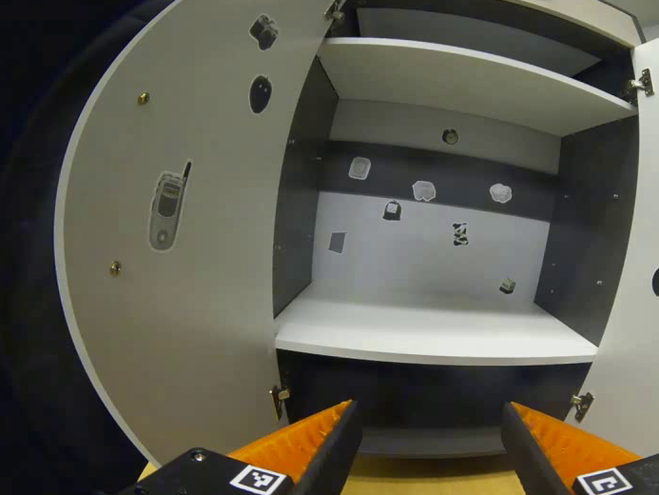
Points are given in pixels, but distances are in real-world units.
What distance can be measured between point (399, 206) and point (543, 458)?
1.807 ft

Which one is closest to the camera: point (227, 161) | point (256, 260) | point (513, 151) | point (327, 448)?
point (327, 448)

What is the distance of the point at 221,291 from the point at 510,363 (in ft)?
1.054

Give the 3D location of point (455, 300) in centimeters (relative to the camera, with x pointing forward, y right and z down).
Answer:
(53.5, 23.9, 11.5)

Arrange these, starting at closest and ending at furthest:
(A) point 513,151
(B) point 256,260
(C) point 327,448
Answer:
(C) point 327,448, (B) point 256,260, (A) point 513,151

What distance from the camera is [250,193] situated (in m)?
0.274

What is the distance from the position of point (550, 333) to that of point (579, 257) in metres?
0.165

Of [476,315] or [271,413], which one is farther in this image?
[476,315]

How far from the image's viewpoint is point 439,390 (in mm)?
468

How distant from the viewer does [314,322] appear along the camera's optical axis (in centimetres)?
40.6

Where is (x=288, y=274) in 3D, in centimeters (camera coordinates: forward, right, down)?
(46.5, -6.4, 4.5)

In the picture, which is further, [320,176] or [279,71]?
[320,176]

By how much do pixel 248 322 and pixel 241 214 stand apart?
0.115 metres

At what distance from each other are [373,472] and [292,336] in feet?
1.055

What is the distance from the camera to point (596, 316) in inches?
11.52

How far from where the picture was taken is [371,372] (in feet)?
1.801

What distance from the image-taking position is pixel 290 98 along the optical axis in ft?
0.988

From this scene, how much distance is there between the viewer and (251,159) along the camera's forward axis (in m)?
0.261

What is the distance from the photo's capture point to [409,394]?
1.525 ft

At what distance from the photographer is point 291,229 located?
45.9cm

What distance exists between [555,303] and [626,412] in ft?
0.967

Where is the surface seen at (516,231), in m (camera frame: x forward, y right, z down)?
(0.531, 0.373, -0.044)

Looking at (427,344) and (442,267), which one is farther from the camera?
(442,267)
